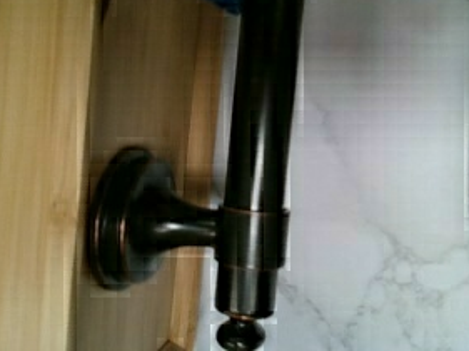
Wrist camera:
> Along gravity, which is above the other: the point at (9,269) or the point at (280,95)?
The point at (9,269)
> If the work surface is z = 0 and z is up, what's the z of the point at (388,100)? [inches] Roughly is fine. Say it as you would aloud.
Zero inches
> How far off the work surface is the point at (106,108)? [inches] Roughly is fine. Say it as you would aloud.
Four inches
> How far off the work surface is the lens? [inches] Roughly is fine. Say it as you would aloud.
Ten inches
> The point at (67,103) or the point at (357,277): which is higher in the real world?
The point at (67,103)
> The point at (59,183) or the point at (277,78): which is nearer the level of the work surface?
The point at (277,78)
